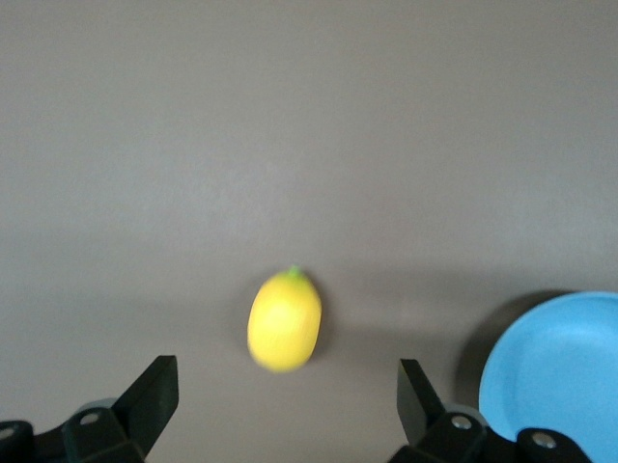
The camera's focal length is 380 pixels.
How far does pixel (499, 33) lie from the point of view of this shot in centimetres? Answer in a sentence.
=> It's 35.3 centimetres away.
How far do you reckon pixel (174, 280) is from pixel (385, 339) in centimetres? Tell me briefly.
=> About 21.7 centimetres, straight-line.
I'm wondering how far pixel (218, 310) is from pixel (487, 194). I need it in centimetres. Tell me briefly.
=> 28.3 centimetres or so.
Kindly provide the distance between pixel (602, 404) and pixel (499, 33). I need it in centimetres. Tell me briefly.
=> Straight line: 35.7 centimetres.
depth from camera for pixel (218, 310)
I need it in centimetres. Tell me briefly.
=> Somewhere near 37.1 centimetres.
Need depth of pixel (385, 339) from the camera. I need it in centimetres. Tell me briefly.
=> 35.9 centimetres, roughly.
the depth at pixel (304, 433) in centimetres? Answer in a sentence.
=> The depth is 36.5 centimetres.
